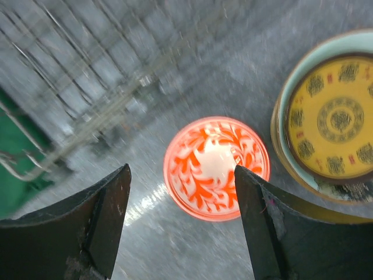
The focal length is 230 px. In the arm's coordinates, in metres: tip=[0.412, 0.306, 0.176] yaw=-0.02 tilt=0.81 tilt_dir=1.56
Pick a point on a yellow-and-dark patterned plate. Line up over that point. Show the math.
Yellow-and-dark patterned plate: at (341, 117)
Spot straight below the gripper: (185, 151)
Error right in the picture ≈ 0.186 m
Error up in the picture ≈ 0.040 m
Picture right, in the arm's axes = (cos(yaw), sin(yaw)) = (cos(-0.02), sin(-0.02)) = (1.000, -0.020)
Picture up, in the arm's axes = (-sin(yaw), cos(yaw)) = (0.020, 1.000)
Move = error right × picture right + error up × picture up = 0.186 × (1.000, -0.020) + 0.040 × (0.020, 1.000) = (0.187, 0.036) m
Goal = tip + move = (0.412, 0.306) + (0.187, 0.036) = (0.599, 0.342) m
Distance to move = √(0.187² + 0.036²) = 0.190 m
Lined up before moving (within 0.02 m)? 0.190 ≥ 0.02, so no
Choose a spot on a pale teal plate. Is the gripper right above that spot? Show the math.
Pale teal plate: at (291, 99)
Spot straight below the gripper: (185, 151)
Error right in the picture ≈ 0.122 m
Error up in the picture ≈ 0.059 m
Picture right, in the arm's axes = (cos(yaw), sin(yaw)) = (cos(-0.02), sin(-0.02)) = (1.000, -0.020)
Picture up, in the arm's axes = (-sin(yaw), cos(yaw)) = (0.020, 1.000)
Move = error right × picture right + error up × picture up = 0.122 × (1.000, -0.020) + 0.059 × (0.020, 1.000) = (0.123, 0.057) m
Goal = tip + move = (0.412, 0.306) + (0.123, 0.057) = (0.535, 0.363) m
Distance to move = √(0.123² + 0.057²) = 0.136 m
Lined up (within 0.02 m)? 0.136 ≥ 0.02, so no
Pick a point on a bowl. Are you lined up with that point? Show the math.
Bowl: at (217, 165)
Spot straight below the gripper: (185, 151)
Error right in the picture ≈ 0.040 m
Error up in the picture ≈ -0.020 m
Picture right, in the arm's axes = (cos(yaw), sin(yaw)) = (cos(-0.02), sin(-0.02)) = (1.000, -0.020)
Picture up, in the arm's axes = (-sin(yaw), cos(yaw)) = (0.020, 1.000)
Move = error right × picture right + error up × picture up = 0.040 × (1.000, -0.020) + (-0.020) × (0.020, 1.000) = (0.040, -0.021) m
Goal = tip + move = (0.412, 0.306) + (0.040, -0.021) = (0.452, 0.285) m
Distance to move = √(0.040² + (-0.021)²) = 0.045 m
Lined up (within 0.02 m)? 0.045 ≥ 0.02, so no
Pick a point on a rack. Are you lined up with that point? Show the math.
Rack: at (88, 88)
Spot straight below the gripper: (185, 151)
Error right in the picture ≈ -0.128 m
Error up in the picture ≈ 0.080 m
Picture right, in the arm's axes = (cos(yaw), sin(yaw)) = (cos(-0.02), sin(-0.02)) = (1.000, -0.020)
Picture up, in the arm's axes = (-sin(yaw), cos(yaw)) = (0.020, 1.000)
Move = error right × picture right + error up × picture up = -0.128 × (1.000, -0.020) + 0.080 × (0.020, 1.000) = (-0.126, 0.083) m
Goal = tip + move = (0.412, 0.306) + (-0.126, 0.083) = (0.286, 0.389) m
Distance to move = √((-0.126)² + 0.083²) = 0.151 m
Lined up (within 0.02 m)? 0.151 ≥ 0.02, so no
